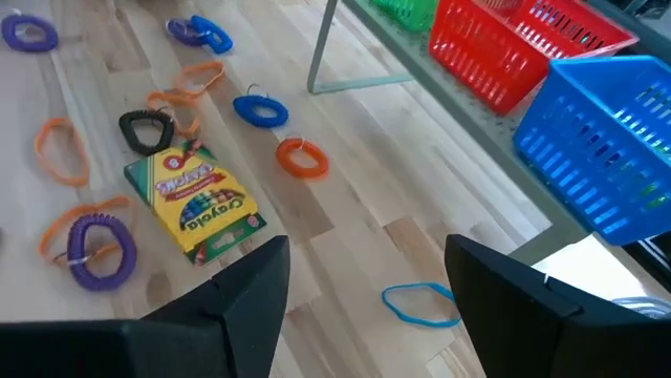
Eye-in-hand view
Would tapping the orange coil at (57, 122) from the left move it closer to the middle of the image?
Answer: yes
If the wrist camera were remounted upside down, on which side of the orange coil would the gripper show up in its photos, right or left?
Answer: left
